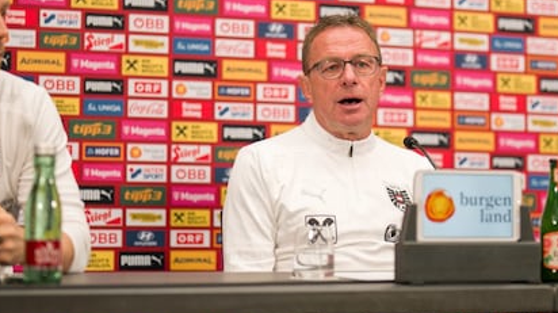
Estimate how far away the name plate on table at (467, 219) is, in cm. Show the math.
Edges: (394, 247), (541, 247)
Real span ≈ 27.9 cm
Span in the image = 541 - 394 = 147 px
Focal length ≈ 920 px
Depth = focal length × real span / span in the image = 920 × 27.9 / 147 = 174.6 cm
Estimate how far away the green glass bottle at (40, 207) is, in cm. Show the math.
Edges: (43, 146), (42, 283)
Real span ≈ 24.0 cm
Span in the image = √((43 - 42)² + (283 - 146)²) = 137 px
Depth = focal length × real span / span in the image = 920 × 24.0 / 137 = 161.2 cm
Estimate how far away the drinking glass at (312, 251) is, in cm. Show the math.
Edges: (313, 227), (313, 280)
Real span ≈ 10.5 cm
Span in the image = 280 - 227 = 53 px
Depth = focal length × real span / span in the image = 920 × 10.5 / 53 = 182.3 cm
